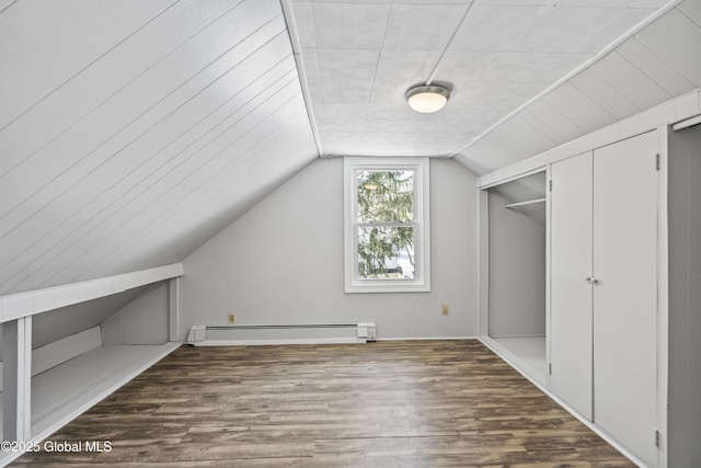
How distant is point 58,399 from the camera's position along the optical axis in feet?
8.75

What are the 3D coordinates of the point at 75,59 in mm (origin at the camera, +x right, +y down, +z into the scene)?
(-754, -476, 993)

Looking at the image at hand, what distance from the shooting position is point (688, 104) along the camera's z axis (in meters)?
1.71

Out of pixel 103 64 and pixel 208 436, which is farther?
pixel 208 436

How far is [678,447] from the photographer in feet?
5.96

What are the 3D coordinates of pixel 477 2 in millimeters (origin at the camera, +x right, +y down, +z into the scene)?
(493, -900, 1413)

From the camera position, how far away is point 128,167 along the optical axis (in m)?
1.65

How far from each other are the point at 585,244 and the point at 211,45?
2.47 meters

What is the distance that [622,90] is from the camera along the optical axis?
6.30ft

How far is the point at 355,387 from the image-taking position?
2.97 metres

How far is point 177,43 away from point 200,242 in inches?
124

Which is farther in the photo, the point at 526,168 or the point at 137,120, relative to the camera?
the point at 526,168

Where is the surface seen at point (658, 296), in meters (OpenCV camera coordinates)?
(1.57, 0.32, 1.85)

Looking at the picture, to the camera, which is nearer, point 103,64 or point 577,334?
point 103,64

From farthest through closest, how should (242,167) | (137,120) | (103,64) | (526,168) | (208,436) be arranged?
(526,168)
(242,167)
(208,436)
(137,120)
(103,64)

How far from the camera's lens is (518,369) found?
3.32 m

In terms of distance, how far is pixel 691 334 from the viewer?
1.83 m

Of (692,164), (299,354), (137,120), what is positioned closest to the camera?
(137,120)

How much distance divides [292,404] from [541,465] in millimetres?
1629

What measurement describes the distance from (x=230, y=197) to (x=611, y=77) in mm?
2802

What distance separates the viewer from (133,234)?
94.9 inches

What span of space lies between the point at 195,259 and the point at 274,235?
94 cm

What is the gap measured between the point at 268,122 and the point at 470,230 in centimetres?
290
